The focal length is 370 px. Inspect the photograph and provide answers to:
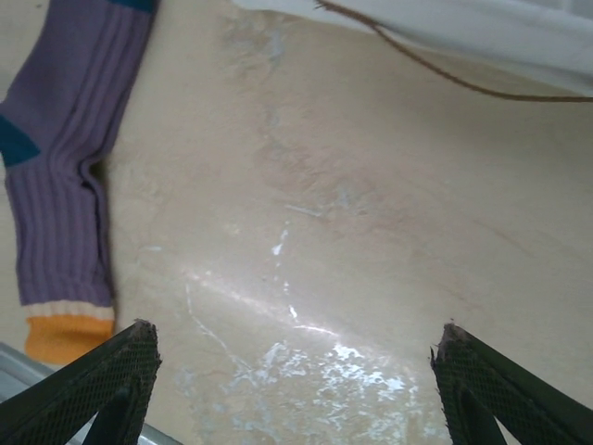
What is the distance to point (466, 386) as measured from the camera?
0.257 ft

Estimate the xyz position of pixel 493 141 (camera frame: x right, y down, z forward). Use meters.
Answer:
(0.115, -0.045, 0.209)

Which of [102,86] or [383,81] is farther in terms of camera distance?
[102,86]

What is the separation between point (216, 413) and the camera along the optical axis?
10.92 inches

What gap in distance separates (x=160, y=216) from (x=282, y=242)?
96 mm

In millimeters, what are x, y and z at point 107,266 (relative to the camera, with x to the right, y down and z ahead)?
(-146, 36, 284)

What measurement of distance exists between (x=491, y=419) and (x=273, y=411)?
0.216 metres

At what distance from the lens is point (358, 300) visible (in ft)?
0.785

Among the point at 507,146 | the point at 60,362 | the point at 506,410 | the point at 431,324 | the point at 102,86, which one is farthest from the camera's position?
the point at 60,362

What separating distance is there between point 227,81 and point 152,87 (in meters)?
0.059

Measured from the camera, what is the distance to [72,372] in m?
0.067

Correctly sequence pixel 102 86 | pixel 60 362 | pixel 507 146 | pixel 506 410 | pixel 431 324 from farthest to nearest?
1. pixel 60 362
2. pixel 102 86
3. pixel 431 324
4. pixel 507 146
5. pixel 506 410

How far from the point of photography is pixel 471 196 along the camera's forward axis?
21.5 cm

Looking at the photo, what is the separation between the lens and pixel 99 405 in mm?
70

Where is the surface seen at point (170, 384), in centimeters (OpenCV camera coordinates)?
(-9.8, 12.9, 28.6)

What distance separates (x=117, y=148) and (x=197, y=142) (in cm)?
6.9

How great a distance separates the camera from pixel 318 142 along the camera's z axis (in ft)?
0.773

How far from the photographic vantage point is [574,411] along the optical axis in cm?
5.7

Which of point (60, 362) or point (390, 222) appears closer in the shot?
point (390, 222)

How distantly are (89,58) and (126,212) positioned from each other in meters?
0.113

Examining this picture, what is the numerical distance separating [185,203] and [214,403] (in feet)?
0.503

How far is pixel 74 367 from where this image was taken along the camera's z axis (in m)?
0.068

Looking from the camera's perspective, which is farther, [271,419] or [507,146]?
[271,419]
